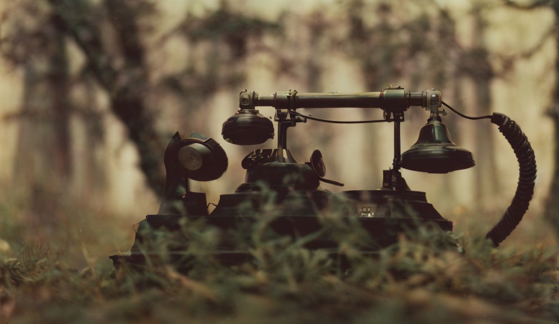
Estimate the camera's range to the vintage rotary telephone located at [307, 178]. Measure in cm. 63.4 centimetres
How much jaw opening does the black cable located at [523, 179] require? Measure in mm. 17 millimetres
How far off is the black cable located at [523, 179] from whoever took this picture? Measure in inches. 26.2 inches
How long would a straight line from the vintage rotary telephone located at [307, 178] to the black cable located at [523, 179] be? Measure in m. 0.215 metres
